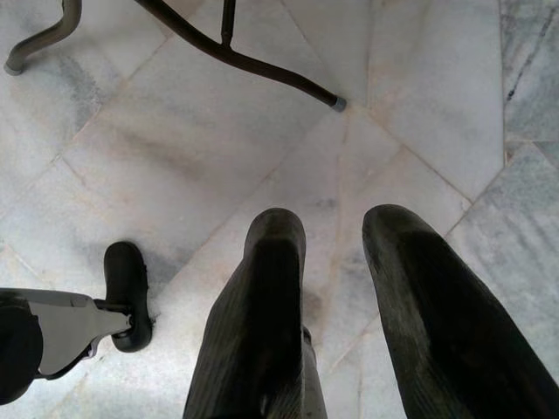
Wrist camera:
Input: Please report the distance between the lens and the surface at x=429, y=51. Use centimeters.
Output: about 66.6 cm
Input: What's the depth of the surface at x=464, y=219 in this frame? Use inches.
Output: about 25.4 in
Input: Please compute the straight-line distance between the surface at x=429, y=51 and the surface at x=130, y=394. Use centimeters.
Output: about 84.0 cm
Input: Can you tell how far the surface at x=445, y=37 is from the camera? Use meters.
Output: about 0.669 m
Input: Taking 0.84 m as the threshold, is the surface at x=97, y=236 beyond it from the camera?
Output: no
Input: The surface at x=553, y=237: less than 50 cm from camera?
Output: no
